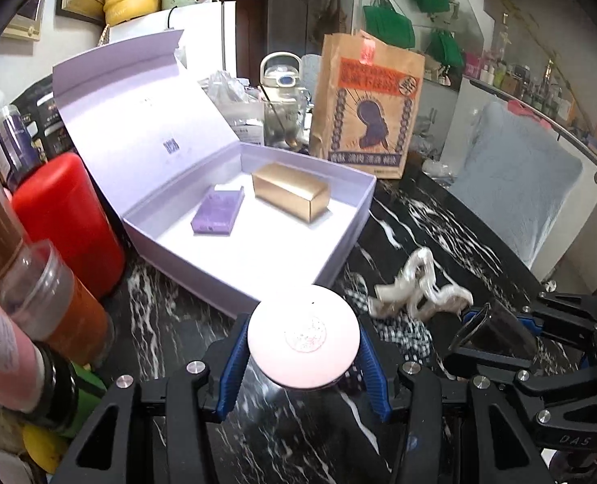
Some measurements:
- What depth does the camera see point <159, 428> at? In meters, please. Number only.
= 0.135
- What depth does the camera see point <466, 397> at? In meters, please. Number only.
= 0.057
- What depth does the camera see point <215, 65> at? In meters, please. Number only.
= 0.774
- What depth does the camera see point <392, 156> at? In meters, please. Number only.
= 0.384
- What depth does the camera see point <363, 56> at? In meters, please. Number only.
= 0.264
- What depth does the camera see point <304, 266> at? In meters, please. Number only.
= 0.263
